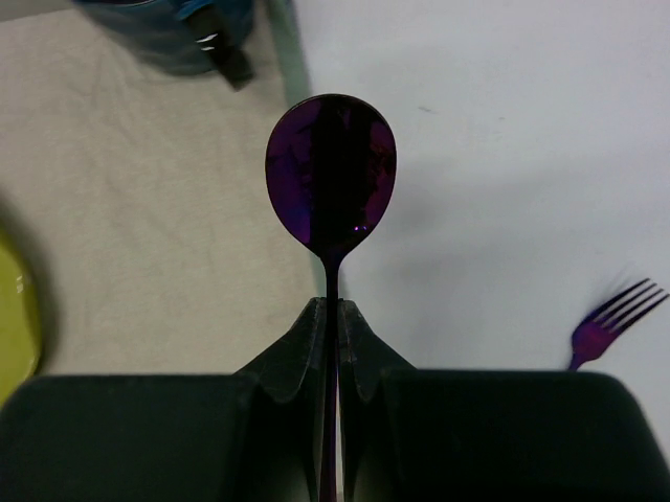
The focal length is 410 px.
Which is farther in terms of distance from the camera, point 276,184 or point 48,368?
point 48,368

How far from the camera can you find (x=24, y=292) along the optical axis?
22.6 centimetres

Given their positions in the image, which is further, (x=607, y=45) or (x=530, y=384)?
(x=607, y=45)

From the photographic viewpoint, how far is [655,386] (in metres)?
0.26

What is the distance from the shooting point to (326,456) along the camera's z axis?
0.09m

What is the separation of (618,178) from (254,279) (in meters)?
0.23

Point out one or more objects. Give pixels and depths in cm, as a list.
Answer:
- spoon [332, 168]: 12.0 cm

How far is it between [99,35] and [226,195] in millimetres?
117

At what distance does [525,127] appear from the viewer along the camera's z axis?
0.25 meters

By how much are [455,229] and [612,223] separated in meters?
0.10

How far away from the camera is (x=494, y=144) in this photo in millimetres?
248

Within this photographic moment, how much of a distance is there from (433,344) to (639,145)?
0.18m

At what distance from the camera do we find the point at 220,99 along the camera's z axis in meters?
0.24

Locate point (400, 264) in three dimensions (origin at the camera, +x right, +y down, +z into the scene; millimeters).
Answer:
(41, 9, 247)

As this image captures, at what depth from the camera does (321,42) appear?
0.791 feet

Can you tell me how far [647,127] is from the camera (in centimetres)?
25.1

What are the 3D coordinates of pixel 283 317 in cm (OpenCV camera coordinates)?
(-2.8, 4.0, 24.4)

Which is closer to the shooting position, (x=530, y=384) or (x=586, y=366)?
(x=530, y=384)
